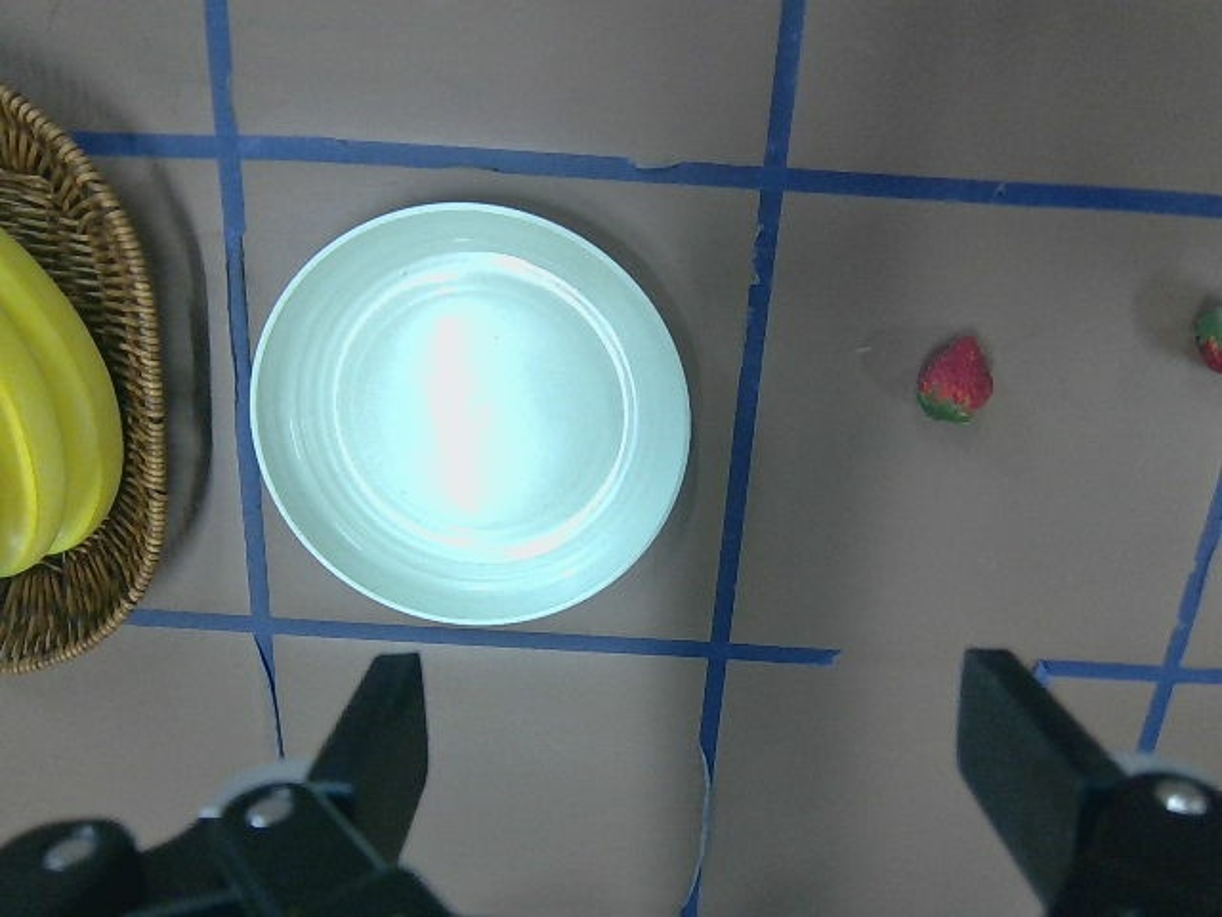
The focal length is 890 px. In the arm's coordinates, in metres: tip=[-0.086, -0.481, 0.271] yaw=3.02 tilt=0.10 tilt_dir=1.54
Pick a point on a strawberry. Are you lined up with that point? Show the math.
Strawberry: at (957, 383)
Spot straight below the gripper: (658, 374)
Error right in the picture: about 0.131 m
Error up in the picture: about -0.005 m
Picture right, in the arm's axes = (cos(yaw), sin(yaw)) = (cos(3.02), sin(3.02)) = (-0.993, 0.121)
Picture up, in the arm's axes = (-sin(yaw), cos(yaw)) = (-0.121, -0.993)
Move = error right * picture right + error up * picture up = 0.131 * (-0.993, 0.121) + (-0.005) * (-0.121, -0.993) = (-0.129, 0.021) m
New position = tip + move = (-0.086, -0.481) + (-0.129, 0.021) = (-0.215, -0.460) m
Distance to move = sqrt((-0.129)^2 + 0.021^2) = 0.131 m
Lined up (within 0.02 m)? 0.131 >= 0.02, so no
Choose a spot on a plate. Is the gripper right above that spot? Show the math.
Plate: at (472, 415)
Spot straight below the gripper: (658, 374)
Error right in the picture: about -0.087 m
Error up in the picture: about -0.021 m
Picture right, in the arm's axes = (cos(yaw), sin(yaw)) = (cos(3.02), sin(3.02)) = (-0.993, 0.121)
Picture up, in the arm's axes = (-sin(yaw), cos(yaw)) = (-0.121, -0.993)
Move = error right * picture right + error up * picture up = -0.087 * (-0.993, 0.121) + (-0.021) * (-0.121, -0.993) = (0.089, 0.010) m
New position = tip + move = (-0.086, -0.481) + (0.089, 0.010) = (0.003, -0.471) m
Distance to move = sqrt(0.089^2 + 0.010^2) = 0.090 m
Lined up (within 0.02 m)? 0.090 >= 0.02, so no
